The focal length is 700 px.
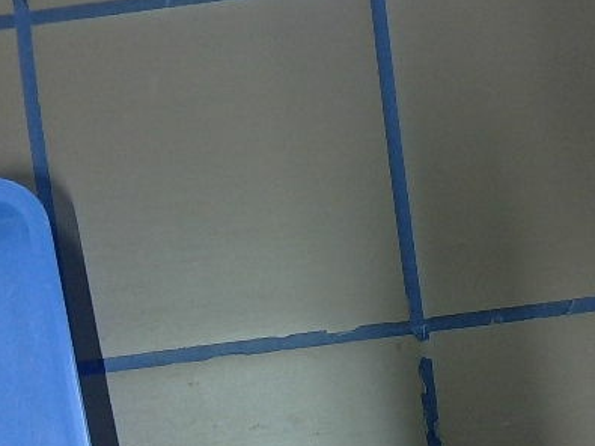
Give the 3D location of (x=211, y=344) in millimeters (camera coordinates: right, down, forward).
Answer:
(-58, 83, 478)

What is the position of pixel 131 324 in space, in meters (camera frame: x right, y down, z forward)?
(-0.112, 0.069, 0.483)

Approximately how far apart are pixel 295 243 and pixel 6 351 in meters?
0.209

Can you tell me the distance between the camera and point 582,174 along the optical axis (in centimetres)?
46.0

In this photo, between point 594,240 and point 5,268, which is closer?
point 594,240

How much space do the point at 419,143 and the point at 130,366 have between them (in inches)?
9.75

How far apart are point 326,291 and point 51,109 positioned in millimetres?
221

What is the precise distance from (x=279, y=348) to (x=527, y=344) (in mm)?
169

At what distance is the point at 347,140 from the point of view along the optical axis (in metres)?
0.475

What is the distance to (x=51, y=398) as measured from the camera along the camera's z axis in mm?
482

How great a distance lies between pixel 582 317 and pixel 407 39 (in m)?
0.221

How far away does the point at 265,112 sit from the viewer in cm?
48.0

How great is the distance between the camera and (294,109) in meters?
0.479

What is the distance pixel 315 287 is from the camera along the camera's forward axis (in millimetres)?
473

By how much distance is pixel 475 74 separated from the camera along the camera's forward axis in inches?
18.48

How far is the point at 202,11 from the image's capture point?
487 mm

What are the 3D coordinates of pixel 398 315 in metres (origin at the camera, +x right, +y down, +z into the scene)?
(0.068, 0.063, 0.467)

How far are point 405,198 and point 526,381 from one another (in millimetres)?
150

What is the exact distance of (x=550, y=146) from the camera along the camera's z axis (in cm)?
46.3
